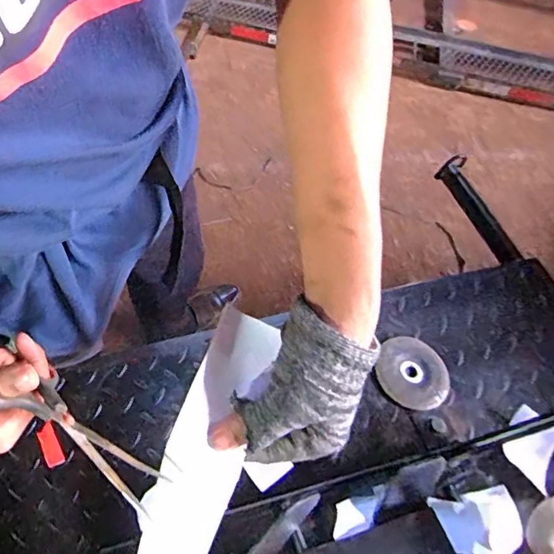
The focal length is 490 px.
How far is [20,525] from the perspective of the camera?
1.825 feet

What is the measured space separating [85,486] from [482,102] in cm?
193.9

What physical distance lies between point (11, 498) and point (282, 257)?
99.8 cm

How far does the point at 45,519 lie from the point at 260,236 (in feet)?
3.341

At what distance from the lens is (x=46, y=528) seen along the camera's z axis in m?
0.560

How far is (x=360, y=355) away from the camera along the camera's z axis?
1.093ft

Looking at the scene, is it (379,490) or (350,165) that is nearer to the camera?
(350,165)

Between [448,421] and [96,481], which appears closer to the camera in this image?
[96,481]

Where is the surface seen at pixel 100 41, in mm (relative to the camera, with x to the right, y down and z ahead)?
(-91, -123, 227)

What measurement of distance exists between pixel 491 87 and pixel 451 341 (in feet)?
4.902

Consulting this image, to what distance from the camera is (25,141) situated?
250mm

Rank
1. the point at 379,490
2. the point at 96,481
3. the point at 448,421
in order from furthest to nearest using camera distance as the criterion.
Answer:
the point at 448,421 > the point at 379,490 > the point at 96,481

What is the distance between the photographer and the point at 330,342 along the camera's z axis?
0.331m

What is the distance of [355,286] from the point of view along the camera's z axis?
1.084ft

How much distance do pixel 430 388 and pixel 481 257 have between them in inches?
36.64

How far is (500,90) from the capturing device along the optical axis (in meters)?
1.961

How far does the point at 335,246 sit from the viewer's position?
336 mm

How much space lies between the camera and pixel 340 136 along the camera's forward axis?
31.9cm

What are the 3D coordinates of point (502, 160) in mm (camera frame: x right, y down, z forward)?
(733, -418, 1851)

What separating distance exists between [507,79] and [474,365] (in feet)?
5.224

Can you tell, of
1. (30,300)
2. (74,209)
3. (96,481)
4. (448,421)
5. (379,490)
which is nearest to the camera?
(74,209)

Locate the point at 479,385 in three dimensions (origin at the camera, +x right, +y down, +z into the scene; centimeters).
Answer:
(25.2, 13.3, 76.4)

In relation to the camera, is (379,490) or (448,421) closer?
(379,490)
